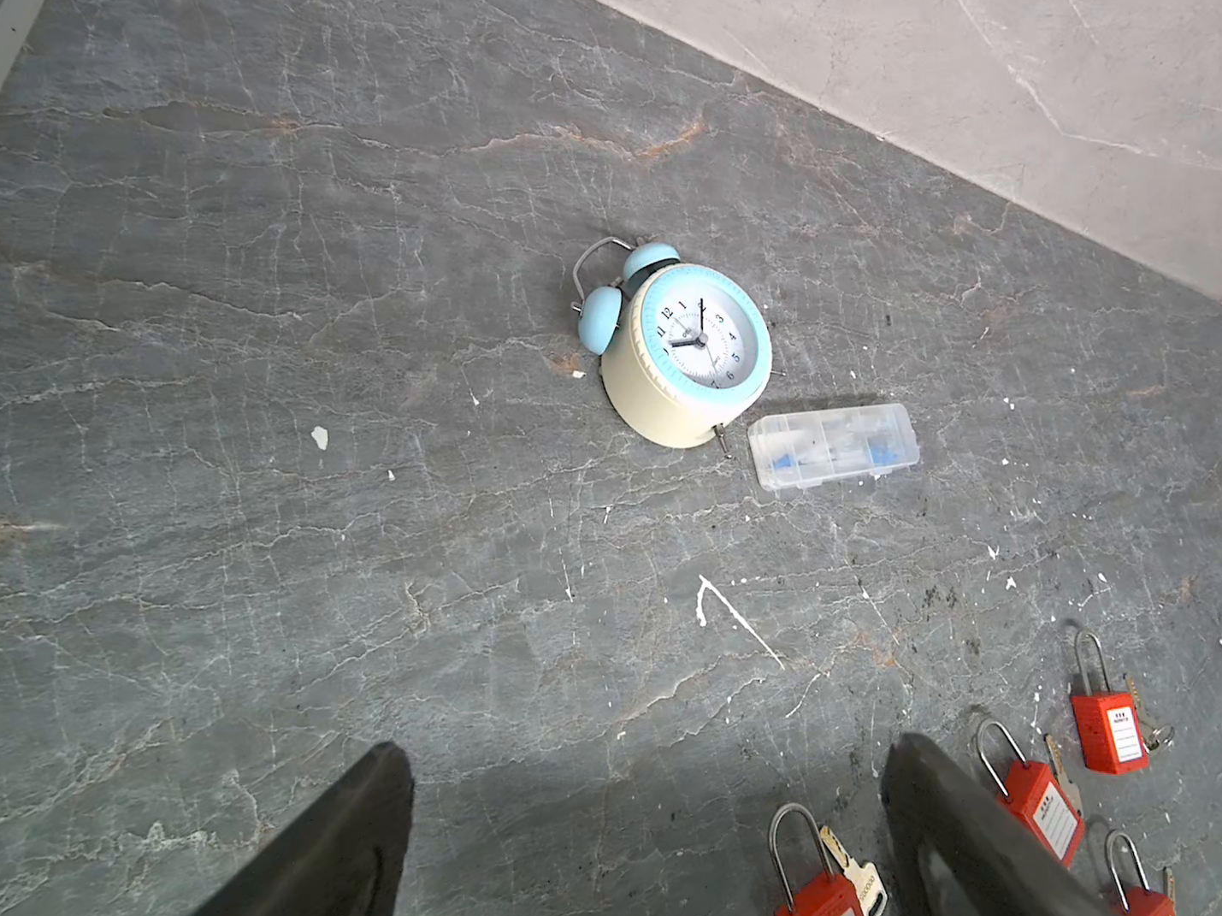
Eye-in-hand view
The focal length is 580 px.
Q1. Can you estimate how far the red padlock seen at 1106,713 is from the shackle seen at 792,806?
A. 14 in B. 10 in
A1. B

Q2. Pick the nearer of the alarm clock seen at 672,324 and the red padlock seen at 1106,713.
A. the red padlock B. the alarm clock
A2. B

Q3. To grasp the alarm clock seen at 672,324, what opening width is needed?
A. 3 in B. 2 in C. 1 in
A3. A

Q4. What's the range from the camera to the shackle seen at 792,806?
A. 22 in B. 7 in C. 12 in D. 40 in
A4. C

